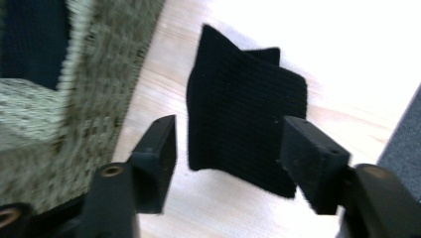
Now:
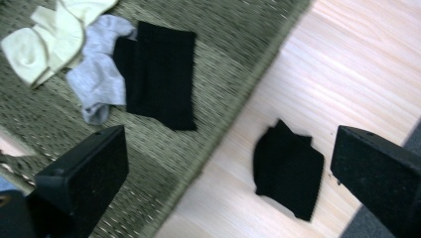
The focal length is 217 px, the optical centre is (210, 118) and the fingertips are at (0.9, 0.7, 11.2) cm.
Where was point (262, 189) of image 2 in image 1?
[199, 162]
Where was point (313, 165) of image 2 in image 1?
[285, 96]
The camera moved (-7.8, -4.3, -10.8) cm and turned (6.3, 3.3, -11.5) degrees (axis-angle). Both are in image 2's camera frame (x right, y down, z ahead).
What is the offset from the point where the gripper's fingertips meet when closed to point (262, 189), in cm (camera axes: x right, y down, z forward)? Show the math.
Same point in image 1: (199, 162)
Lens distortion: small
Without the rotation = (199, 162) rotated by (-6.3, -3.3, 11.5) degrees = (175, 183)
Disparity in x = 175 - 262 = -87 px
Pixels from centre = 175 - 210 = -35 px
Depth = (focal length × move right - pixels from centre × move ahead) / disparity = (217 × (-7.8) - (-35) × (-10.8)) / (-87) = (-1692.6 - 378) / (-87) = -2070.6 / (-87) = 23.8 cm
Right of the camera = (x - centre x) × depth / focal length = (262 - 210) × 23.8 / 217 = 5.7 cm
Down from the camera = (y - centre y) × depth / focal length = (189 - 118) × 23.8 / 217 = 7.8 cm
Offset = (right, down, depth) - fingertips = (5.7, 7.8, 23.8) - (0.9, 0.7, 11.2) = (4.8, 7.1, 12.6) cm
If I closed now, would that point be between the fingertips? no
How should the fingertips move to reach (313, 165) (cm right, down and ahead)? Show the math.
Same point in image 1: (285, 96)
Lens distortion: small
Without the rotation = (285, 96) rotated by (-6.3, -3.3, 11.5) degrees = (272, 134)
Disparity in x = 272 - 313 = -41 px
Pixels from centre = 272 - 210 = 62 px
Depth = (focal length × move right - pixels from centre × move ahead) / disparity = (217 × (-7.8) - 62 × (-10.8)) / (-41) = (-1692.6 - (-669.6)) / (-41) = -1023 / (-41) = 25.0 cm
Right of the camera = (x - centre x) × depth / focal length = (313 - 210) × 25.0 / 217 = 11.9 cm
Down from the camera = (y - centre y) × depth / focal length = (165 - 118) × 25.0 / 217 = 5.4 cm
Offset = (right, down, depth) - fingertips = (11.9, 5.4, 25.0) - (0.9, 0.7, 11.2) = (11.0, 4.7, 13.8) cm
If I closed now, would that point be between the fingertips? no
